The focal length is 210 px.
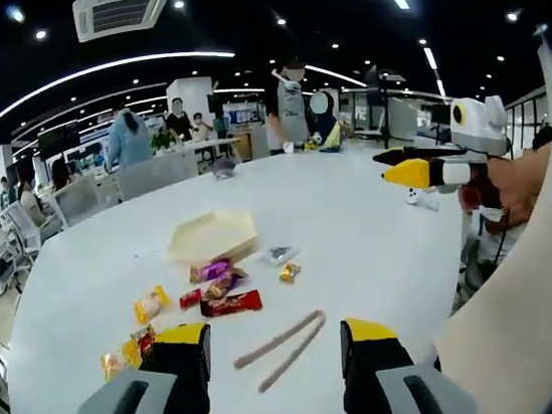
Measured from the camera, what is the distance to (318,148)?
1.579 meters

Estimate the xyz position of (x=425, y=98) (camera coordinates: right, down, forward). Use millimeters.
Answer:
(4022, -3009, 4144)

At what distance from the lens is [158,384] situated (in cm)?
4.4

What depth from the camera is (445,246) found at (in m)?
0.383

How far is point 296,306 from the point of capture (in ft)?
0.970

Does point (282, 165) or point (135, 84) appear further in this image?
point (135, 84)

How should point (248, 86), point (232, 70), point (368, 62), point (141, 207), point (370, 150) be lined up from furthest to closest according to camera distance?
point (248, 86), point (232, 70), point (368, 62), point (370, 150), point (141, 207)

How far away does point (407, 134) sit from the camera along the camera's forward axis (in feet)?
15.206

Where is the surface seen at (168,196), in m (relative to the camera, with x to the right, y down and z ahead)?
(-0.463, -0.052, 0.839)

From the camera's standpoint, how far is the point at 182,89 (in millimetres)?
4613

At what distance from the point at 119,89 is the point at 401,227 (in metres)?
6.389

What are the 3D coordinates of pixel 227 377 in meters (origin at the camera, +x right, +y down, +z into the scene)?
(-0.057, 0.203, 0.191)

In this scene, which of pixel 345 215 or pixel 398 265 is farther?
pixel 345 215

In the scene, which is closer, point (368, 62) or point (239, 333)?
point (239, 333)

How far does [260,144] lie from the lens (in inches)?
182.53

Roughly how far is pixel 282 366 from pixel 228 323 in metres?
0.105

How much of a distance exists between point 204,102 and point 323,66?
338.4 cm

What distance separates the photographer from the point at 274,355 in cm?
22.1

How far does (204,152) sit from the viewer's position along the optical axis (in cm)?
404.9

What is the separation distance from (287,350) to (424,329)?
206 millimetres

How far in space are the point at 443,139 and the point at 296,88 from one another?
3.741 m

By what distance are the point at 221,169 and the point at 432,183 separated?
0.897 meters

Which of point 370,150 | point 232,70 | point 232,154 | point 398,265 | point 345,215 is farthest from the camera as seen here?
point 232,70
